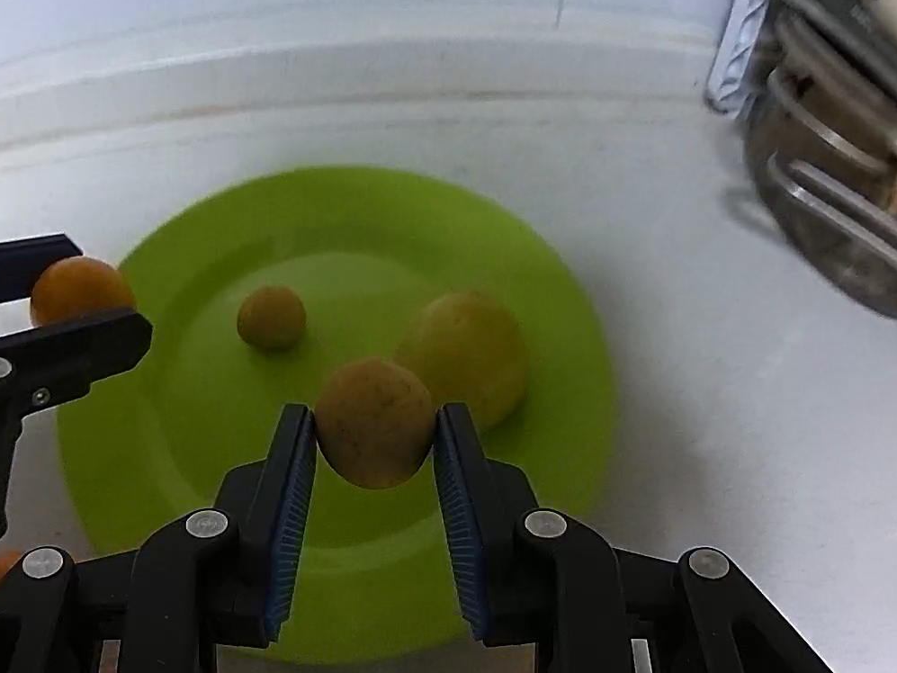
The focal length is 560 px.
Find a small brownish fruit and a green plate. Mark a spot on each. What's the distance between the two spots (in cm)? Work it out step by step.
Small brownish fruit: at (373, 408), depth: about 10.9 cm
Green plate: at (368, 241), depth: about 26.4 cm
Offset across the image: about 4.1 cm
Depth offset = 26.4 - 10.9 = 15.5 cm
Straight-line distance = sqrt(offset across the image^2 + depth offset^2) = sqrt(4.1^2 + 15.5^2) = 16.0 cm
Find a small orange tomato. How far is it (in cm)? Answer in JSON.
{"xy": [78, 286], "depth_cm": 14.0}
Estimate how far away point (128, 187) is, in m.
0.31
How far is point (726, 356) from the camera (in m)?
0.22
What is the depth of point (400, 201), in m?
0.27
